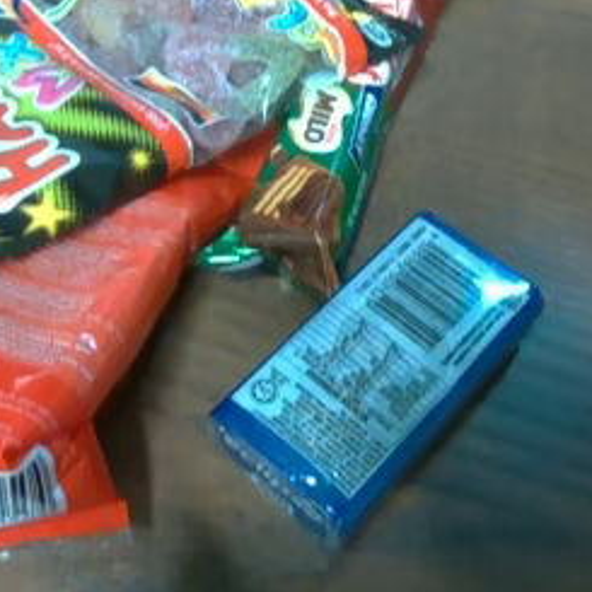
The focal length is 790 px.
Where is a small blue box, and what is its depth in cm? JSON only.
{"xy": [346, 404], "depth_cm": 17.1}
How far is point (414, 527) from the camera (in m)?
0.181
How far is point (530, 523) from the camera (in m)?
0.183
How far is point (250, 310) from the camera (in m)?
0.207
